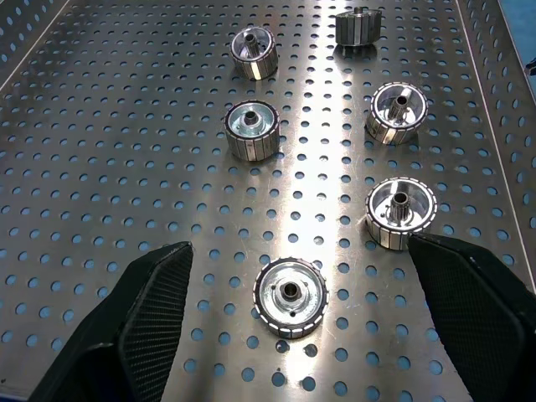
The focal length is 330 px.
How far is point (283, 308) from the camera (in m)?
0.174
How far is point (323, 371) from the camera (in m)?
0.172
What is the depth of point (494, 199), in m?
0.211
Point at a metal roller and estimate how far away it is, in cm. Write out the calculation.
Position in the image: (254, 52)
Opposite edges: (248, 28), (261, 79)
Size in the image = √((261 - 248)² + (79 - 28)²) = 53 px
Physical size ≈ 4.0 cm
Depth = focal length × physical size / size in the image = 330 × 4.0 / 53 = 24.9 cm
